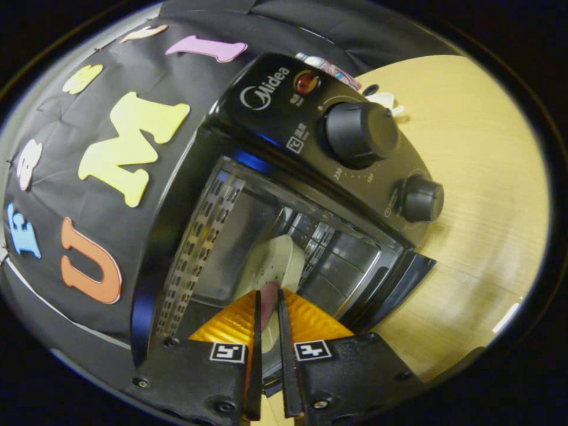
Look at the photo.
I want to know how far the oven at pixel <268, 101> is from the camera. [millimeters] 60
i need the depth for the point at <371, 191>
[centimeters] 9.2
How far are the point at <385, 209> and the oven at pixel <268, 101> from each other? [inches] 3.5
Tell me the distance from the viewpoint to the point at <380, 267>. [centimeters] 14.1
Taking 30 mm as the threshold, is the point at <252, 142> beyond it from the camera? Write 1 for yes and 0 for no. 1
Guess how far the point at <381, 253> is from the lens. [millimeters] 144
